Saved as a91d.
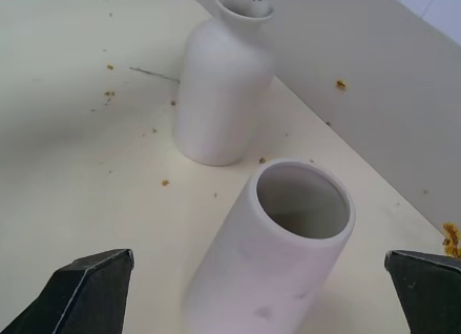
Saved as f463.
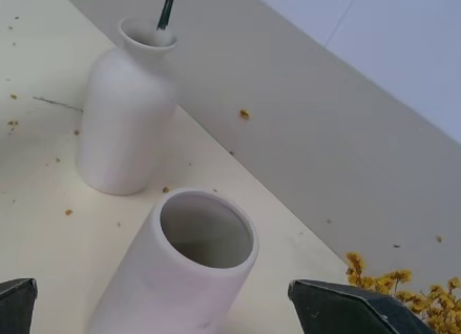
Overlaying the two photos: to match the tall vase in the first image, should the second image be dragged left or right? Right
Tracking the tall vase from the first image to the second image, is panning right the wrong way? Yes
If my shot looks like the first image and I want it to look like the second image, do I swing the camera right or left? Right
